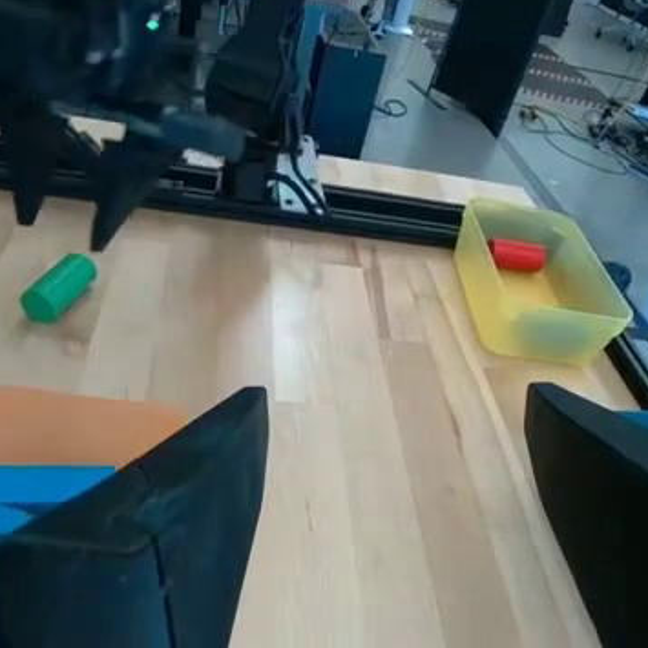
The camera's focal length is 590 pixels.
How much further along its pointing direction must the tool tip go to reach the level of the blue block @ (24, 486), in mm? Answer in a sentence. Measured along the approach axis, the fingertips are short of the blue block @ (24, 486) by 181 mm.
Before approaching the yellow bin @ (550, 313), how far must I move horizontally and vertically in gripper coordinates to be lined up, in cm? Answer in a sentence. The in-plane displacement from the gripper axis to the yellow bin @ (550, 313) amounts to 17.9 cm to the right and 12.2 cm down.
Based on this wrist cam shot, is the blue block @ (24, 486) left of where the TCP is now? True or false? true
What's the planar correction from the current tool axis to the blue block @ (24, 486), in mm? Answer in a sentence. The sideways and vertical offset from the gripper's axis to the blue block @ (24, 486) is 184 mm to the left and 151 mm down.
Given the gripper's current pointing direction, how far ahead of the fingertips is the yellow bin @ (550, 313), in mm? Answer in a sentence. To be level with the yellow bin @ (550, 313), the gripper must still advance 385 mm.
